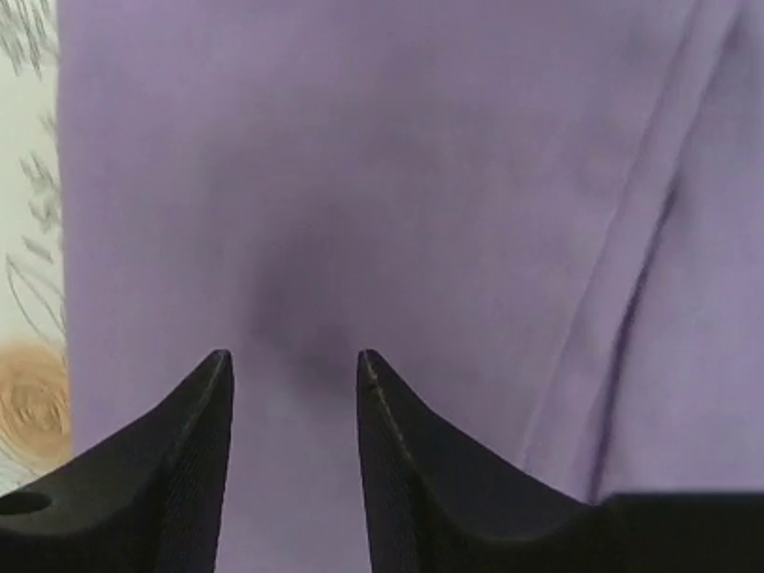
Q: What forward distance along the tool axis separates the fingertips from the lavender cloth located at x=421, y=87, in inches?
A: 1.5 in.
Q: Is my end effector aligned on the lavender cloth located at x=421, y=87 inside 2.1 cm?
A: Nope.
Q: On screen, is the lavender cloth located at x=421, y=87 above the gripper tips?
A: Yep.
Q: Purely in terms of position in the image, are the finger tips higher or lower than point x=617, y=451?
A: Higher.
